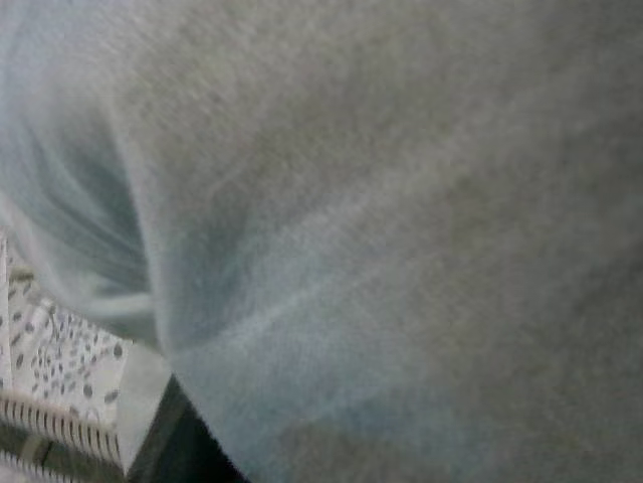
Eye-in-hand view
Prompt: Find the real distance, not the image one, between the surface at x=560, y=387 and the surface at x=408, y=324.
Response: 0.023 m or so.

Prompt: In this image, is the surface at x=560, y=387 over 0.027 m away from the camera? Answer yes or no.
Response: Yes.

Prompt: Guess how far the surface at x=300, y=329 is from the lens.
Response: Roughly 0.064 m.

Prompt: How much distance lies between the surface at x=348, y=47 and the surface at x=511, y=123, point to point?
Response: ~0.028 m

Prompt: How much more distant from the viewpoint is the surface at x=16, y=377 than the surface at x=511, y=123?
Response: Depth difference is 0.155 m.

